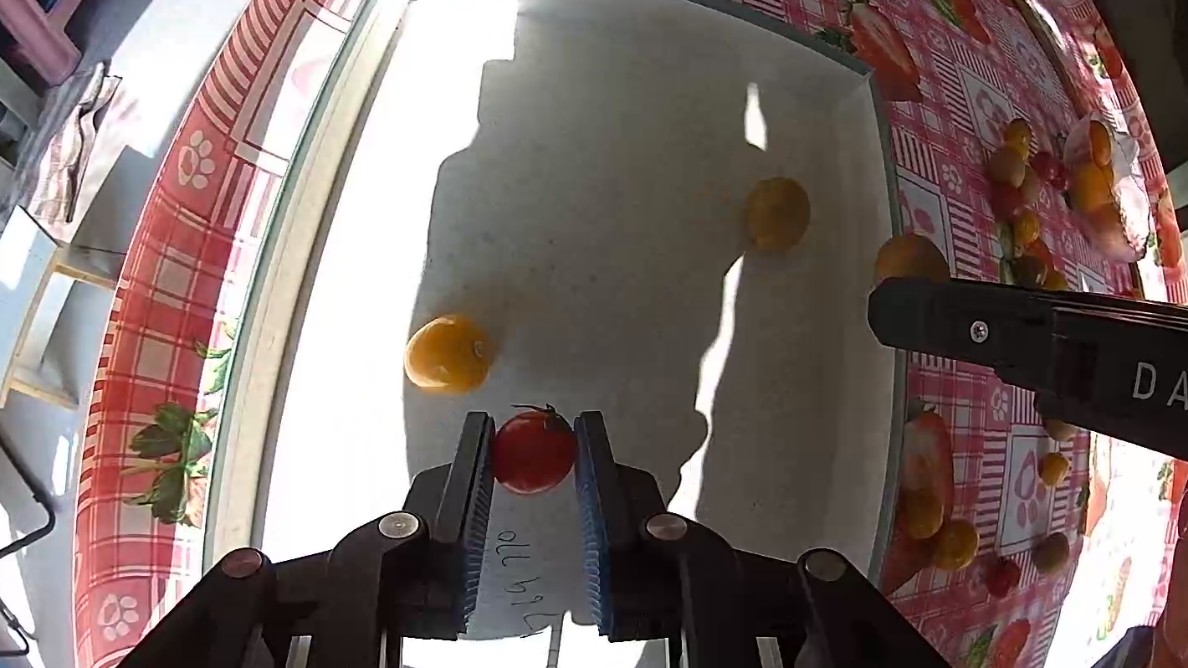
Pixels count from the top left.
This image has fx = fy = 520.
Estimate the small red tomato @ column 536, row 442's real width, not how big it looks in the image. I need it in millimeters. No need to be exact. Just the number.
22

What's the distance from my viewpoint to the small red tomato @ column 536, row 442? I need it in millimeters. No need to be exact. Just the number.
117

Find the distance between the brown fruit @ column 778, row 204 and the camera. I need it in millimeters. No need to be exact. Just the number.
167

